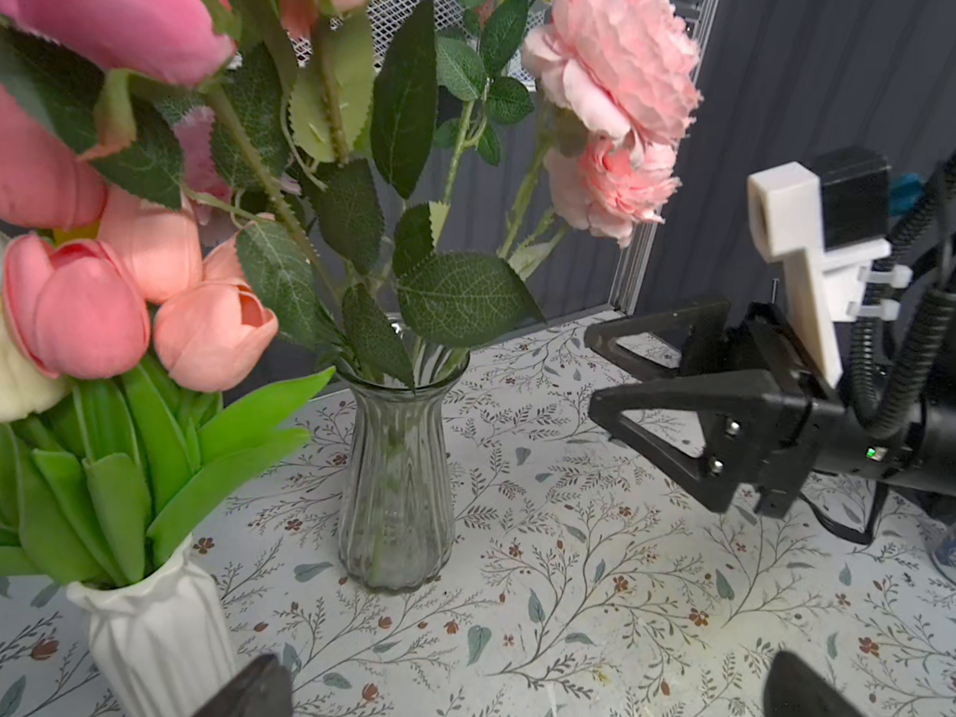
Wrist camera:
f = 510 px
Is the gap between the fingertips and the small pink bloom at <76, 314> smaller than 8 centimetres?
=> no
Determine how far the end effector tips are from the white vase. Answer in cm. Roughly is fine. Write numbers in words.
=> twenty-five centimetres
